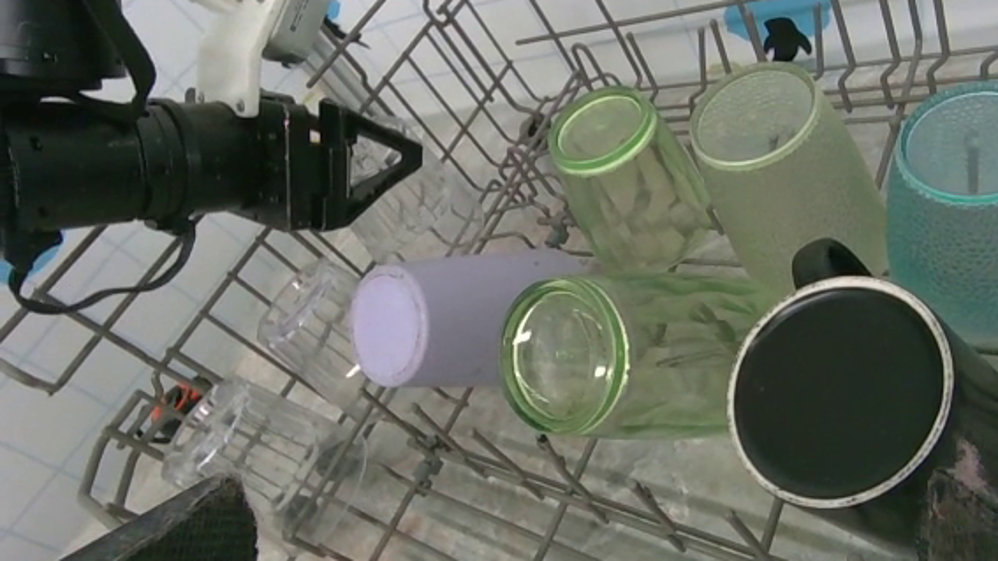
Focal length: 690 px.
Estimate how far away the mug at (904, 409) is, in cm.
20.8
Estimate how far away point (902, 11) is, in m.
0.52
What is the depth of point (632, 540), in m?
0.37
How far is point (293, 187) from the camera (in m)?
0.35
